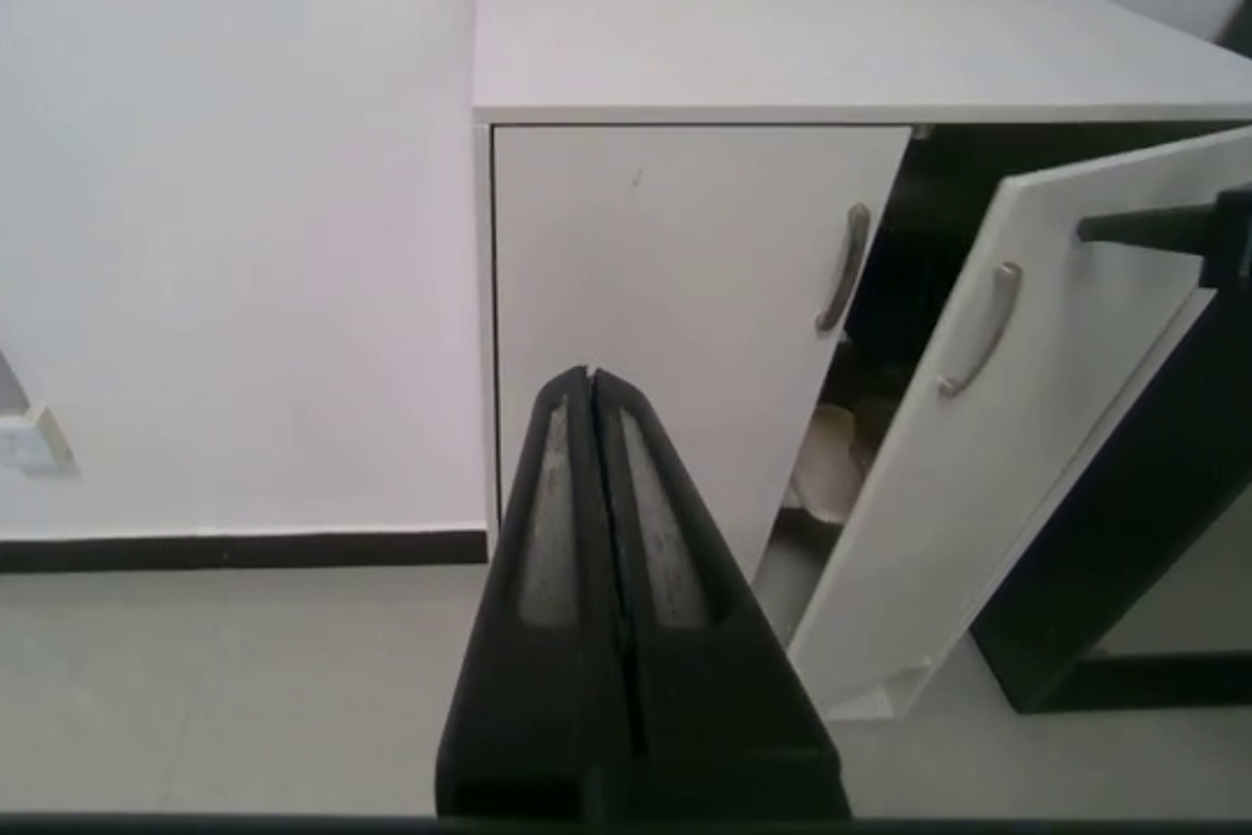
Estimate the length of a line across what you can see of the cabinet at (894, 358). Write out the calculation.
Physical size ≈ 55.7 cm
Endpoints: (485, 358), (1144, 358)
Apparent size = 1144 − 485 = 659 px
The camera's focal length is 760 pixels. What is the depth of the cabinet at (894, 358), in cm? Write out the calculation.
Depth = focal length × physical size ÷ apparent size = 760 × 55.7 ÷ 659 = 64.2 cm
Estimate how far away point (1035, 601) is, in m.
1.04
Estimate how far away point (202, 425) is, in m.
1.04
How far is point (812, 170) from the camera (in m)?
0.51
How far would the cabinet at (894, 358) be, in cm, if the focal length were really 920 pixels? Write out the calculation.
Depth = focal length × physical size ÷ apparent size = 920 × 55.7 ÷ 659 = 77.8 cm
